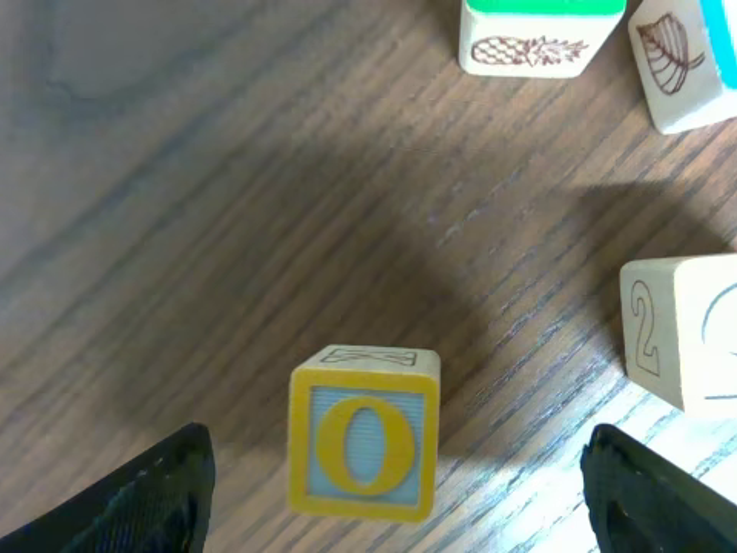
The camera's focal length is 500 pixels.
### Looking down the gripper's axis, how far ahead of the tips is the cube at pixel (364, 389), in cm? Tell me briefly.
Still 0.5 centimeters.

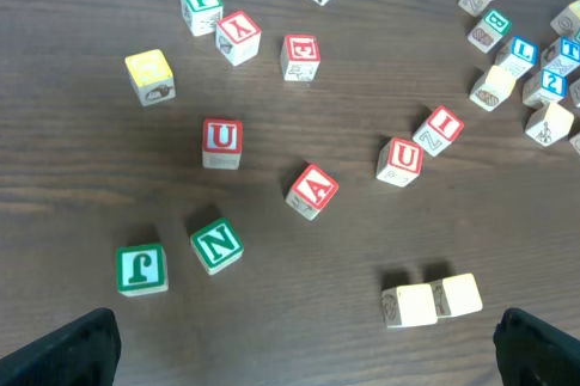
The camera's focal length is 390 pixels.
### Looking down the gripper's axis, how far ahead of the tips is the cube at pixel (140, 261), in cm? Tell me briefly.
Still 14.7 centimeters.

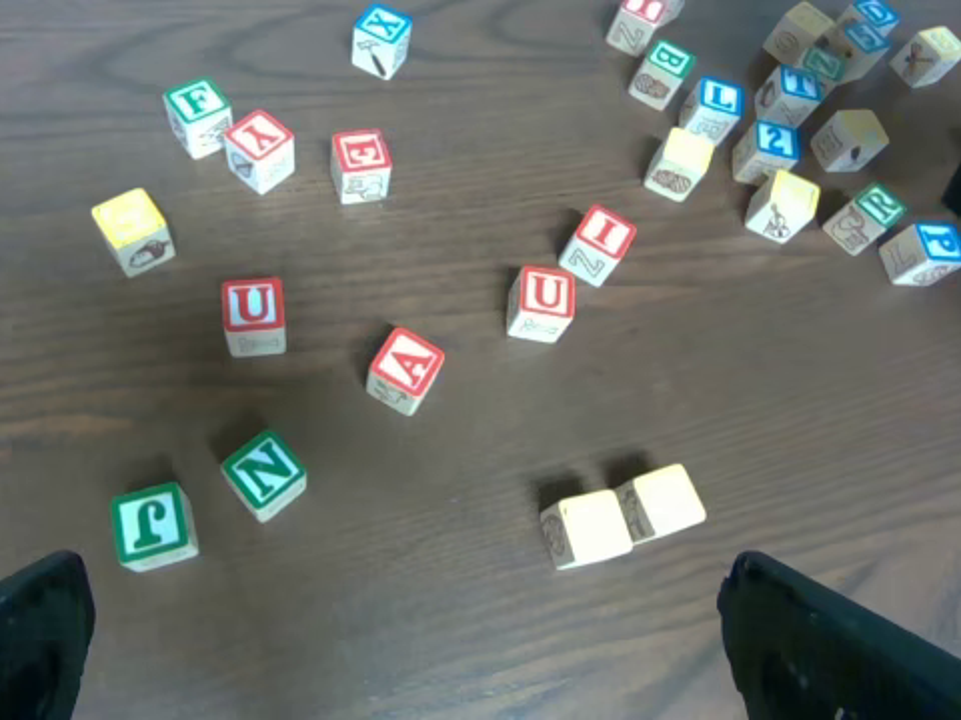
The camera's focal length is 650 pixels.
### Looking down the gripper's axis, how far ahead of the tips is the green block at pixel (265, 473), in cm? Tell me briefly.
Still 17.6 centimeters.

